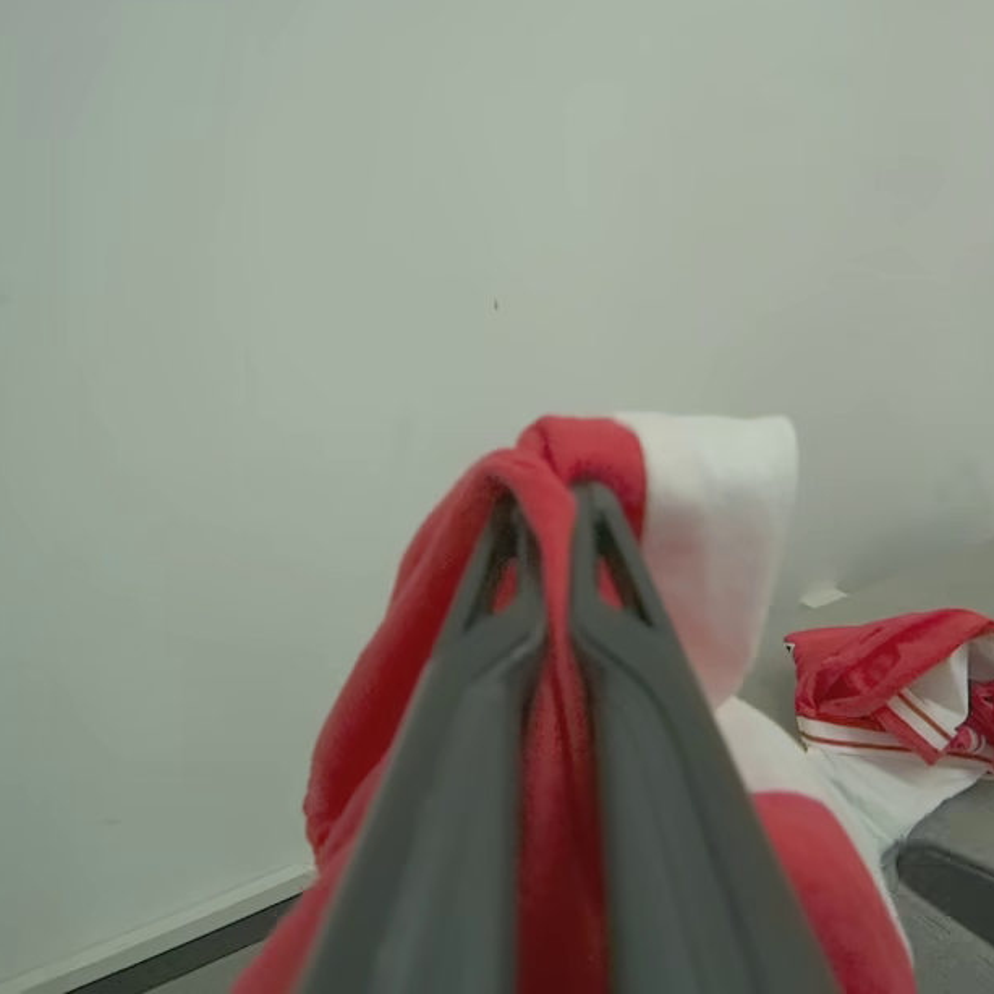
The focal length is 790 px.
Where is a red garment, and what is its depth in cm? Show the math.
Position in the image: (863, 664)
Edges: (913, 751), (937, 610)
Size in pixels = √((937 − 913)² + (751 − 610)²) = 143 px
Physical size ≈ 9.0 cm
Distance from the camera = focal length × physical size / size in pixels = 790 × 9.0 / 143 = 49.7 cm
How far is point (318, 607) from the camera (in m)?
0.666
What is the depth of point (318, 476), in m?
0.633
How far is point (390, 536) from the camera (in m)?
0.690
